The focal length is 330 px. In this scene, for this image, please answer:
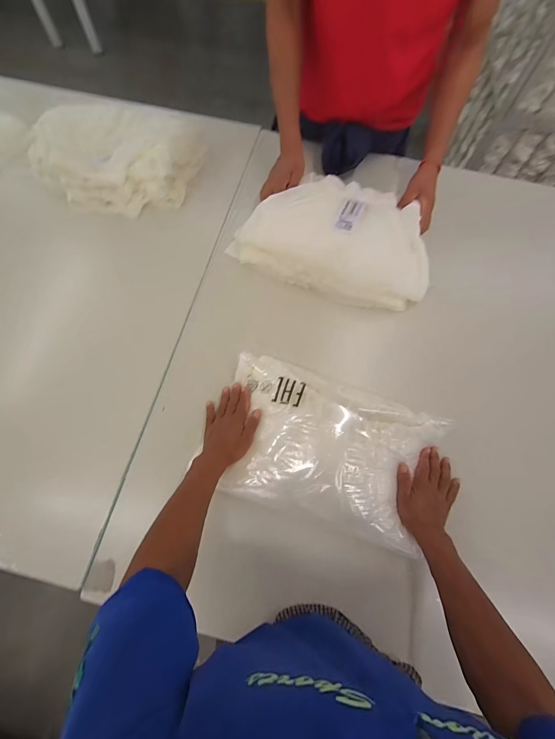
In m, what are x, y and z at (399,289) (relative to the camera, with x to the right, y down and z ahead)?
(0.259, -0.171, 0.702)

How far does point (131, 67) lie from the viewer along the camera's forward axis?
199.0cm

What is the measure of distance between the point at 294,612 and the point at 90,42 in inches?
110.52

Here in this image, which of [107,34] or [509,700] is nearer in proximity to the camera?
[509,700]

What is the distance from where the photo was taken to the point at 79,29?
181.4 centimetres

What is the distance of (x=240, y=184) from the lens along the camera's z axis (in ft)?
2.81

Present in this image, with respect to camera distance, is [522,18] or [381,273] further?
[522,18]

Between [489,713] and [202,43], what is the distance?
10.151 ft

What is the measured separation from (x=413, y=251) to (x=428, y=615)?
670 millimetres

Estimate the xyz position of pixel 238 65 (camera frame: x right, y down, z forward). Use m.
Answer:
(-0.260, -2.030, 2.193)

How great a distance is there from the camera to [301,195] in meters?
0.73

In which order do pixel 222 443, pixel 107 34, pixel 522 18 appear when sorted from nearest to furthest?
1. pixel 222 443
2. pixel 522 18
3. pixel 107 34

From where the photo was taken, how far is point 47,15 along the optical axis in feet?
5.80

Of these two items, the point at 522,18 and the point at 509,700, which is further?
the point at 522,18

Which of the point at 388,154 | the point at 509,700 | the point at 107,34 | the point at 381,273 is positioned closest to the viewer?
the point at 509,700

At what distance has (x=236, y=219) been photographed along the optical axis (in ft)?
2.69

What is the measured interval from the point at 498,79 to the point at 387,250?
120.4 centimetres

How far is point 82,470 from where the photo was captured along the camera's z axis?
154.8cm

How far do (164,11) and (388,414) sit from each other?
8.906 feet

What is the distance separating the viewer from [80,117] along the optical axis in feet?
2.63

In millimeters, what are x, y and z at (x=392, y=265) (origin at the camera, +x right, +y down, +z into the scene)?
(237, -215, 680)

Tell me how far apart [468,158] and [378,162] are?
0.84 metres

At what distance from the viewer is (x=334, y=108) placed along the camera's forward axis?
29.58 inches
